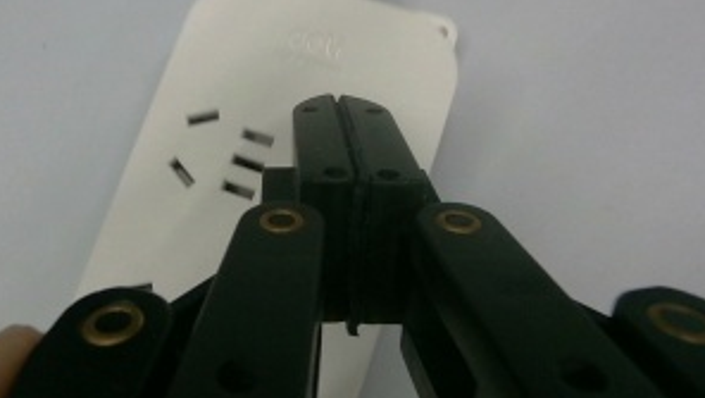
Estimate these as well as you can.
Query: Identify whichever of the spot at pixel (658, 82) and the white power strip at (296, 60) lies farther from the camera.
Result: Farther: the spot at pixel (658, 82)
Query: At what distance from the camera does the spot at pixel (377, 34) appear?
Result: About 125 millimetres.
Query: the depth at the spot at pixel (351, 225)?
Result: Close to 84 millimetres.
